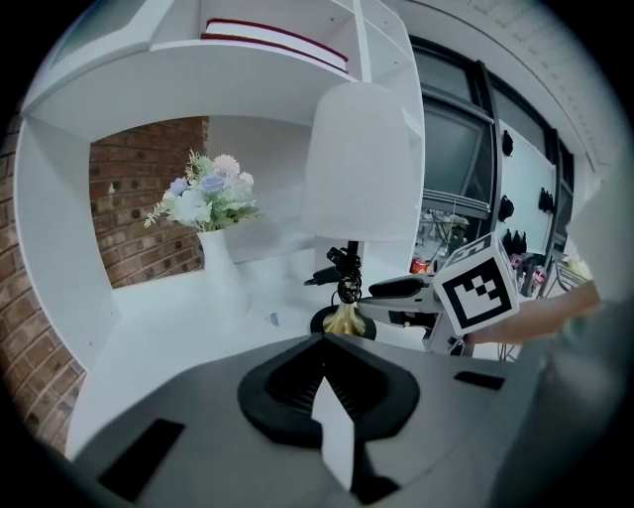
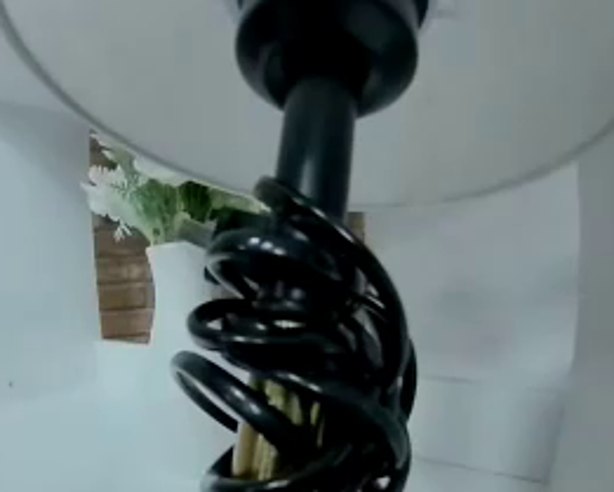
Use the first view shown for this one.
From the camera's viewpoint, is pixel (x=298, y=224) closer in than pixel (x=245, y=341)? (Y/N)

N.

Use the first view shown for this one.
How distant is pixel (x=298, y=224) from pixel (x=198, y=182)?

Somewhere around 0.551 m.

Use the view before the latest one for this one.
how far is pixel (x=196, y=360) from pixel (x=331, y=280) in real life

~0.288 m

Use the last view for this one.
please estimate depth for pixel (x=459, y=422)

Estimated at 0.279 m.

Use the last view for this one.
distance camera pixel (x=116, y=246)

Maybe 0.698 m.

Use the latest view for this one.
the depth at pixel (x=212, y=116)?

Roughly 0.147 m.

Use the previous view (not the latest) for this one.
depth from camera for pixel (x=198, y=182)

The depth is 0.200 m.

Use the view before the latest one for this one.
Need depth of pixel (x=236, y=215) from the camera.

0.258 m.

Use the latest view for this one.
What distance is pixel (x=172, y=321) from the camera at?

Around 0.269 m.

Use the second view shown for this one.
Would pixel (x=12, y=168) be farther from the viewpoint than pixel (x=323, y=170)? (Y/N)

Y.

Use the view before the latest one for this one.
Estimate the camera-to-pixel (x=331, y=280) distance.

Approximately 0.241 m.

